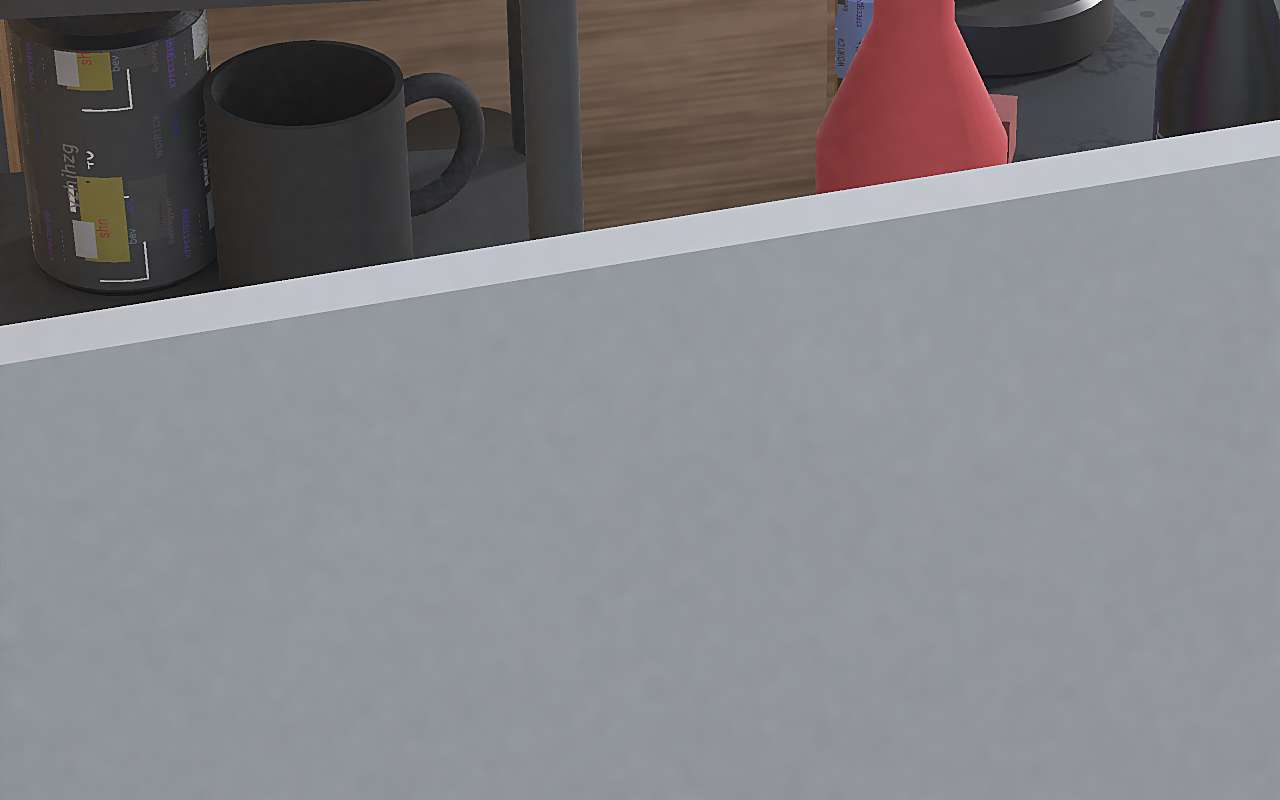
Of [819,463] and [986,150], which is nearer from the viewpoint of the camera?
[819,463]

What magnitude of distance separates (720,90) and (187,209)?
0.34 m

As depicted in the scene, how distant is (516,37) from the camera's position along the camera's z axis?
1571mm

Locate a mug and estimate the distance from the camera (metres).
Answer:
[322, 170], 1.450 metres

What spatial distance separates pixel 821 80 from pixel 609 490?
704 millimetres

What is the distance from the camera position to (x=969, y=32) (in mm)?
2002

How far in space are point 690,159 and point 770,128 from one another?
3.9 centimetres

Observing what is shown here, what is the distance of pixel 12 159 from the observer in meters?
1.86

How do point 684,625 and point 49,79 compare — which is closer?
point 684,625

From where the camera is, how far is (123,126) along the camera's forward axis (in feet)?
4.80

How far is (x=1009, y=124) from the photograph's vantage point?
191.5 cm

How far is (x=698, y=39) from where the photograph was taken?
174.0 centimetres

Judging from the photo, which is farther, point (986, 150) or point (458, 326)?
point (986, 150)

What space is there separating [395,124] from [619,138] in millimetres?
303

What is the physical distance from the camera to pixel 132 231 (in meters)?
1.49

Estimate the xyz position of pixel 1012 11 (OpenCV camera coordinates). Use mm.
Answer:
(190, -198, 2005)

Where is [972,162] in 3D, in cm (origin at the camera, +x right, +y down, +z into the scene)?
(12.9, -9.2, 153.1)

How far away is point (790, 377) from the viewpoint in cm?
108.5
